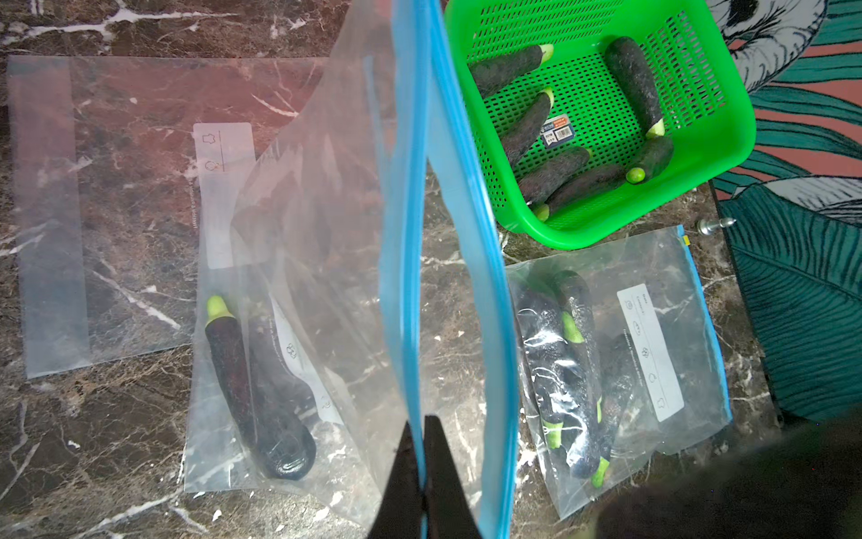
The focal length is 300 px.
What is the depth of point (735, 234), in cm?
53.0
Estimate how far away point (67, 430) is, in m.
0.246
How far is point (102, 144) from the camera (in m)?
0.279
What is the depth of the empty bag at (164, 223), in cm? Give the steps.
Actual size ≈ 26.8 cm
Edge pixels: (164, 349), (166, 58)
Apparent size = √((166 - 164)² + (349 - 58)²) = 291 px
Distance = focal length × actual size / apparent size = 300 × 26.8 / 291 = 27.6 cm
